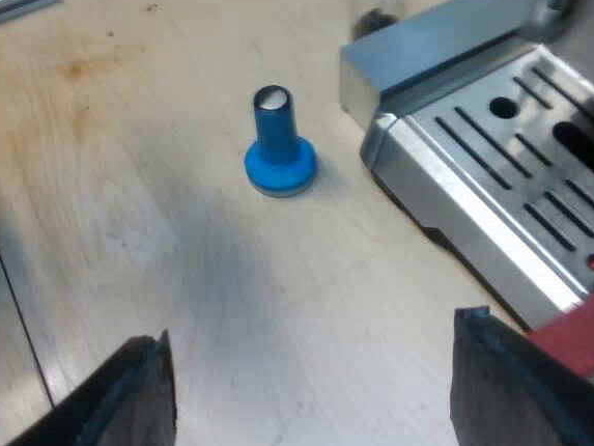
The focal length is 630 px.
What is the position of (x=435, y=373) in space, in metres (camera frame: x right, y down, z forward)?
(0.078, 0.085, 0.358)

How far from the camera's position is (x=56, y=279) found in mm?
405

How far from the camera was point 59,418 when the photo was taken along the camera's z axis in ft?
0.27

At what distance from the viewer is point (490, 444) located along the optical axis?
100 mm

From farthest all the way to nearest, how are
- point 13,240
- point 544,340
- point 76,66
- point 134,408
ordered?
1. point 76,66
2. point 13,240
3. point 544,340
4. point 134,408

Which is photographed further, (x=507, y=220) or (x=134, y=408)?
(x=507, y=220)

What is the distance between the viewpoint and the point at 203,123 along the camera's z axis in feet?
1.57

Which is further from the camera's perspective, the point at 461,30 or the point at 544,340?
the point at 461,30

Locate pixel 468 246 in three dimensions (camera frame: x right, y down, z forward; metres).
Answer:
(0.099, 0.014, 0.369)

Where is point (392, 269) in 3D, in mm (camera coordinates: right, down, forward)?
(60, 29, 399)

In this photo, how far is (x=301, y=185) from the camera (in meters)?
0.43

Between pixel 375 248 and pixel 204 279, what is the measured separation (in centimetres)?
11.1

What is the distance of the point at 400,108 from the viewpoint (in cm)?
40.4

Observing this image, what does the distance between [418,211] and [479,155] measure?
5.0 centimetres

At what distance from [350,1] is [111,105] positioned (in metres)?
0.22

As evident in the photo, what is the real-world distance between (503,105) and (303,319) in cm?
18.4

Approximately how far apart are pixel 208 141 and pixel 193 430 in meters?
0.21

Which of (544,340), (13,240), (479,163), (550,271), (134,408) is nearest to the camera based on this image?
(134,408)

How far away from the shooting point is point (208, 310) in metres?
0.39

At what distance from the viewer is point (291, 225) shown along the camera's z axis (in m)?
0.42

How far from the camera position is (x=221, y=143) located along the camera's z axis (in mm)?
465

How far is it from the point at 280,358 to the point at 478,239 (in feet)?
0.43

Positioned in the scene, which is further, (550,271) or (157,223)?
(157,223)
